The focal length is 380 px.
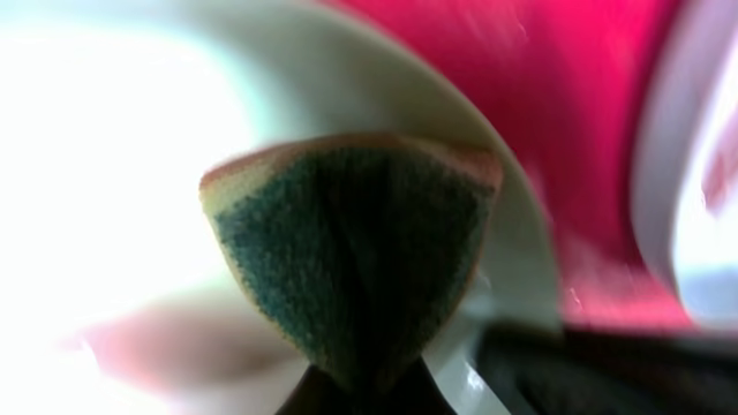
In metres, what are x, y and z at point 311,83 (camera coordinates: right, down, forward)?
(-0.011, -0.025, 0.074)

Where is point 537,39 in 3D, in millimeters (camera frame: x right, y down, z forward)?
(42, -42, 92)

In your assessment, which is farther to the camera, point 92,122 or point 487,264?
point 487,264

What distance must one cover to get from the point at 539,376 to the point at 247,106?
9.8 centimetres

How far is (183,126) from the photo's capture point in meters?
0.069

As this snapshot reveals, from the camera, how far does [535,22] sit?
0.295 feet

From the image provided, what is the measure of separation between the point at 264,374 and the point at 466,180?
0.233ft

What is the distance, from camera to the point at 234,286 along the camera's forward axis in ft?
0.285

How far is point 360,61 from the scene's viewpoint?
0.248ft

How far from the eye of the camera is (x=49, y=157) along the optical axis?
63mm

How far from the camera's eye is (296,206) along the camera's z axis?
7.8cm

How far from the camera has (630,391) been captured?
0.077 meters

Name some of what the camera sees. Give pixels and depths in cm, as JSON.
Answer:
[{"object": "plate", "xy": [104, 173], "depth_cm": 6.8}]

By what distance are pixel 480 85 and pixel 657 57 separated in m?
0.060

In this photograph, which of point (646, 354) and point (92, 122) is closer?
point (92, 122)

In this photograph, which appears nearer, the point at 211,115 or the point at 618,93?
the point at 211,115

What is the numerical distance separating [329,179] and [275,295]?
0.026 meters

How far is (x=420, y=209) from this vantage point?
0.082m
